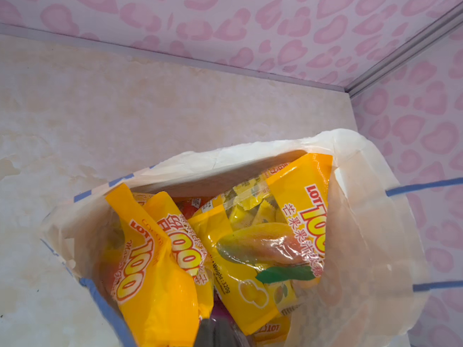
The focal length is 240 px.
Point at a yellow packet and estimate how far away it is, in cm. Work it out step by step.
Pixel: (189, 250)
Edge pixels: (156, 194), (213, 301)
Apparent size = sqrt((213 - 156)^2 + (301 - 194)^2) = 121 px
True size ≈ 10.0 cm
Distance from the camera = focal length * true size / apparent size = 240 * 10.0 / 121 = 19.8 cm
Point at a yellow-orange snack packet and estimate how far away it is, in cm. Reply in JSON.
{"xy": [153, 292], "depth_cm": 17.0}
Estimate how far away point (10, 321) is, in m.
0.325
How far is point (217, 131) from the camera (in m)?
0.522
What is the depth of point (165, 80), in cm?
49.8
